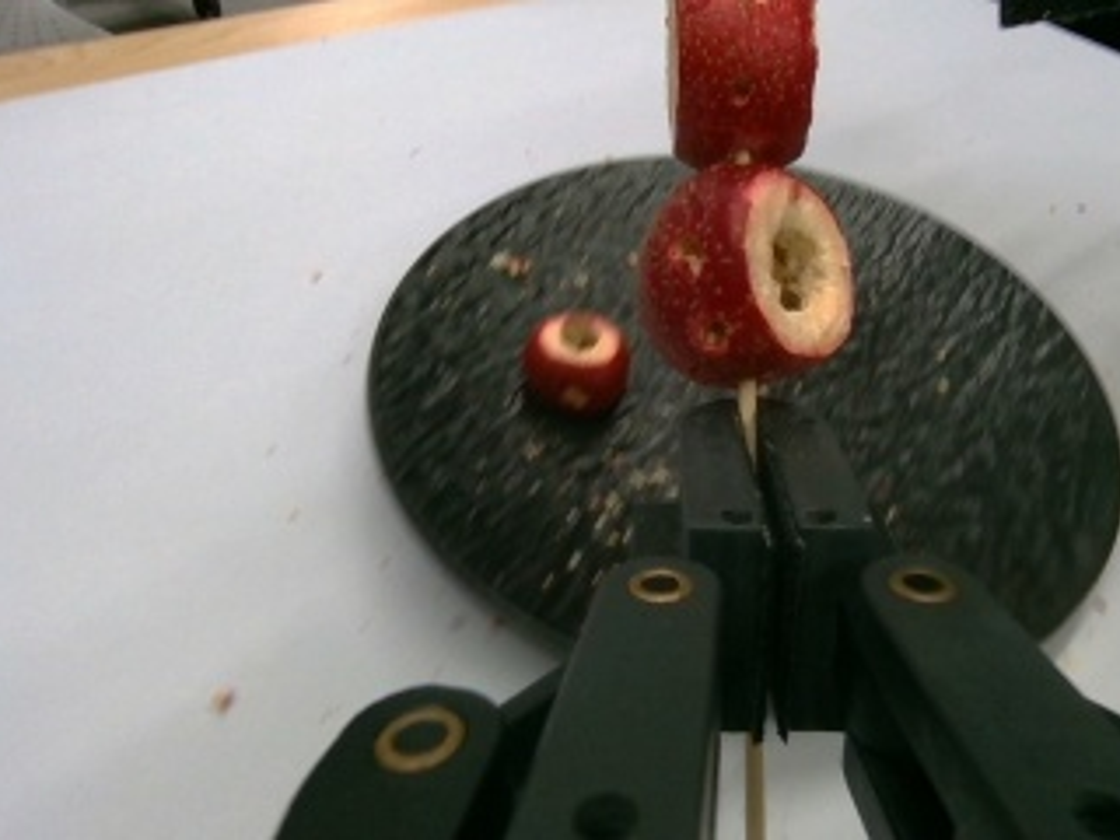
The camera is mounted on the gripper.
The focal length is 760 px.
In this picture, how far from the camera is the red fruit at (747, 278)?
8 cm from the camera.

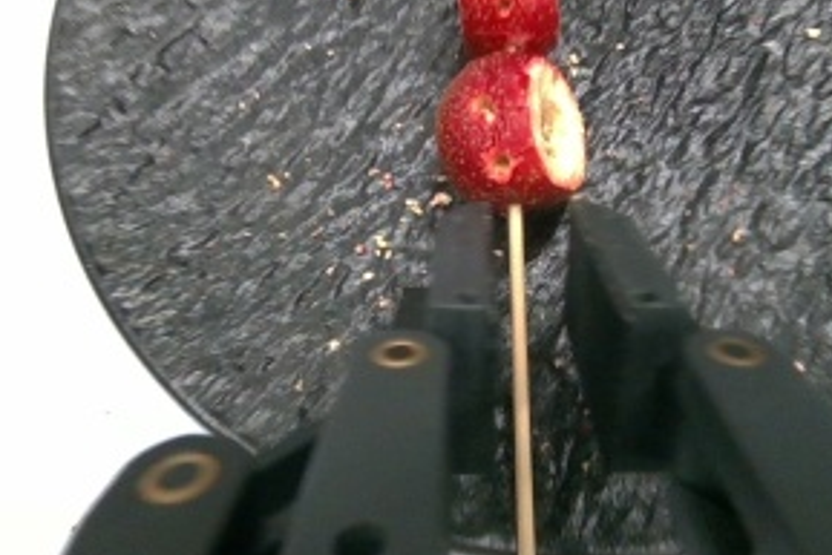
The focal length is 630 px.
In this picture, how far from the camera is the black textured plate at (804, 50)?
14 cm from the camera.

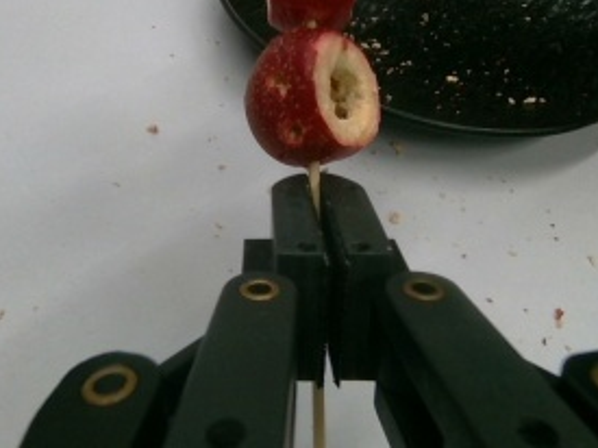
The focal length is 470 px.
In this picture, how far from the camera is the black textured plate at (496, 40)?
24 cm from the camera.

